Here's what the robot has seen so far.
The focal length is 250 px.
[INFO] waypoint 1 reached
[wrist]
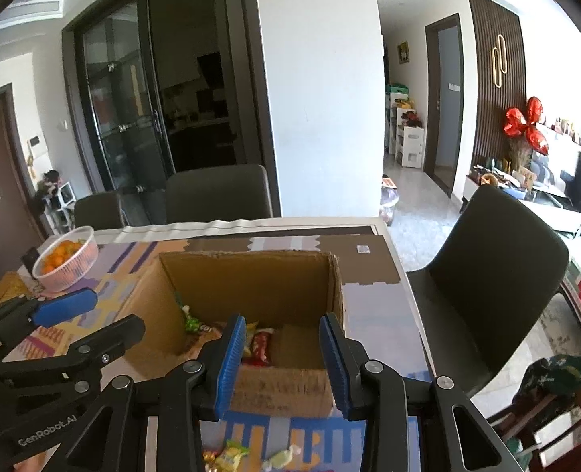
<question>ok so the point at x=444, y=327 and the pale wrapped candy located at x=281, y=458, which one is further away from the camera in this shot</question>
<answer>the point at x=444, y=327</answer>
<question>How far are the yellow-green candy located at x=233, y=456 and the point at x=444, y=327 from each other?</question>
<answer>approximately 62.2 cm</answer>
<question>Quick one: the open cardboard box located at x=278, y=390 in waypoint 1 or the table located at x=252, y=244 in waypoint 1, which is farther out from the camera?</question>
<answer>the table</answer>
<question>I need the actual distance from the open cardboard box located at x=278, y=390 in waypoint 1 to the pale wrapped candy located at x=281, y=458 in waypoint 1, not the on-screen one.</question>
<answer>approximately 11.7 cm</answer>
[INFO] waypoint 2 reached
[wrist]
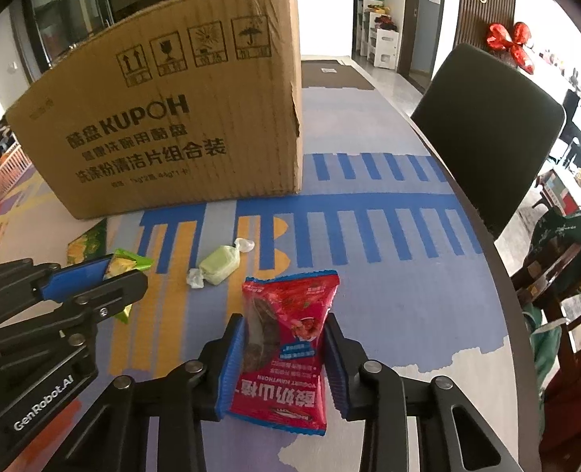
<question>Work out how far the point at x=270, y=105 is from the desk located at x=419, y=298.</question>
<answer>approximately 14.4 cm</answer>
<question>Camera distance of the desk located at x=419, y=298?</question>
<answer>approximately 13.7 cm</answer>
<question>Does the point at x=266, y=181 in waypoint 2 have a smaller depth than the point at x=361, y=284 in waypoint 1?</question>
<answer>yes</answer>
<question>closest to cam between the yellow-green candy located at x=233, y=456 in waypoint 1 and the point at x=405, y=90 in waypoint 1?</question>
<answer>the yellow-green candy located at x=233, y=456 in waypoint 1</answer>
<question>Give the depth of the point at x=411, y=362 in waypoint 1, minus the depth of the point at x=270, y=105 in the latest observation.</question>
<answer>16.5 cm</answer>
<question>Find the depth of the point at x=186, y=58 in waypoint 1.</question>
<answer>approximately 259.8 cm</answer>
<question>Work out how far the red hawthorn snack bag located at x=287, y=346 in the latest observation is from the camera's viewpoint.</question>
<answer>approximately 10.3 cm</answer>
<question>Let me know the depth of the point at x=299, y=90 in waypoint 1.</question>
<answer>approximately 108.9 cm</answer>
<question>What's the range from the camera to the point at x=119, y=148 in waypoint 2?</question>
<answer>approximately 13.0 cm</answer>
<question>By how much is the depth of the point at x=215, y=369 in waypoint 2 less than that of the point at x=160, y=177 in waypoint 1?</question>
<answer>150.1 cm</answer>
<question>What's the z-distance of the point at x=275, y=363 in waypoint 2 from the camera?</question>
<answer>approximately 10.1 cm</answer>
